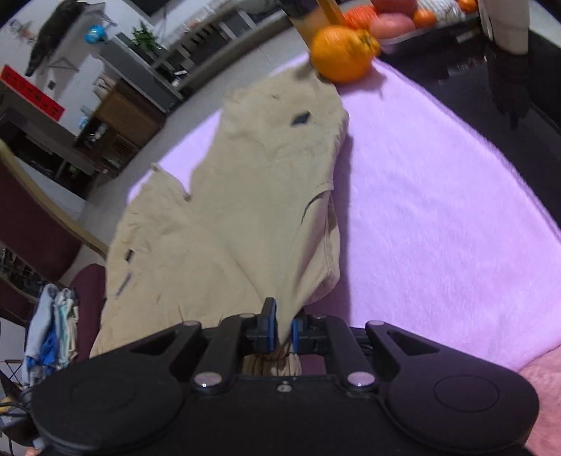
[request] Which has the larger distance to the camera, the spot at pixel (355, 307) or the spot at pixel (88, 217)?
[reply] spot at pixel (88, 217)
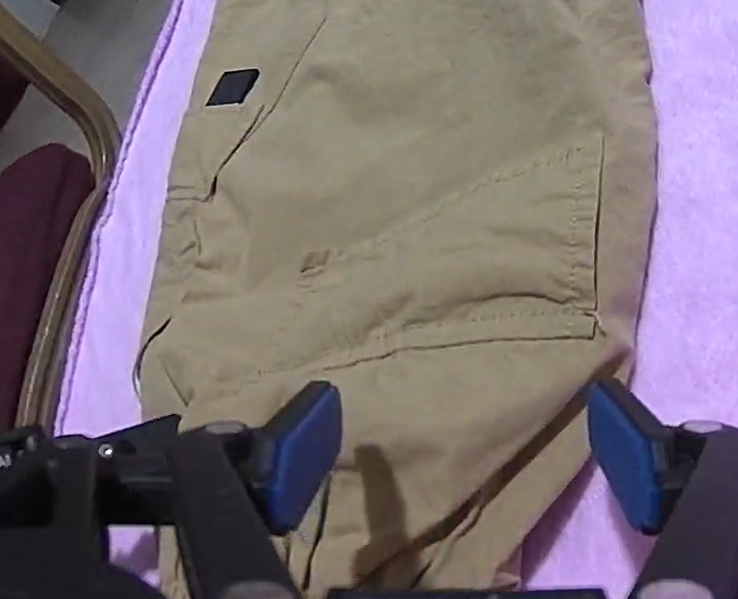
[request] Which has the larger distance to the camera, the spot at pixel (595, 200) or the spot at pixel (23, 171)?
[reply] spot at pixel (23, 171)
